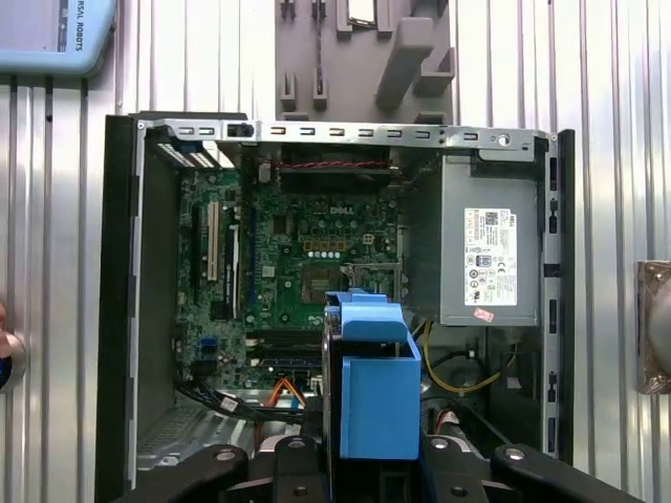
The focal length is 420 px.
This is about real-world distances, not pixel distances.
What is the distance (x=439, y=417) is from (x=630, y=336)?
0.900 feet

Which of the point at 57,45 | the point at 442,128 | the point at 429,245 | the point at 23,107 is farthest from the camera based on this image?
the point at 23,107

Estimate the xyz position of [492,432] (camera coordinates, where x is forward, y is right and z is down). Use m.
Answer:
(0.393, 0.152, 0.168)

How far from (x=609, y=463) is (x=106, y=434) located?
1.795 ft

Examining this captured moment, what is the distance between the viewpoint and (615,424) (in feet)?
1.625

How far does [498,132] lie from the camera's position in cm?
32.2

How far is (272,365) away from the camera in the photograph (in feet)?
1.472

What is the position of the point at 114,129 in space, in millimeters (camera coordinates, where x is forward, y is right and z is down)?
(306, -162, -94)

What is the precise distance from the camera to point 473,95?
1.641 ft

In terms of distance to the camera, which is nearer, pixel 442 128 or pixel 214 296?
pixel 442 128

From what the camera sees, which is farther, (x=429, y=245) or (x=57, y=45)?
(x=57, y=45)

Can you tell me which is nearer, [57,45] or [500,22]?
[57,45]

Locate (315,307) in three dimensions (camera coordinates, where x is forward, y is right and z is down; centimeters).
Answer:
(46.5, -2.0, 5.7)

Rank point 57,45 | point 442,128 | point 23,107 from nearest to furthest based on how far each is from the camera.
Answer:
point 442,128, point 57,45, point 23,107

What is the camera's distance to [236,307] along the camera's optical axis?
0.393 meters

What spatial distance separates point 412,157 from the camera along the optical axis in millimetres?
351

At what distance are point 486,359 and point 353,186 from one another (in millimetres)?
261

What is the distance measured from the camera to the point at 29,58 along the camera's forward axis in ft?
1.467

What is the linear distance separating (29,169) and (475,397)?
575 millimetres

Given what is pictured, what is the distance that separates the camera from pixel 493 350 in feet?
1.518

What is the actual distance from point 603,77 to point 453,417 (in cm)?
44.8

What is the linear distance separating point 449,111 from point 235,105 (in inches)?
9.94

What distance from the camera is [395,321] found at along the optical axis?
114mm
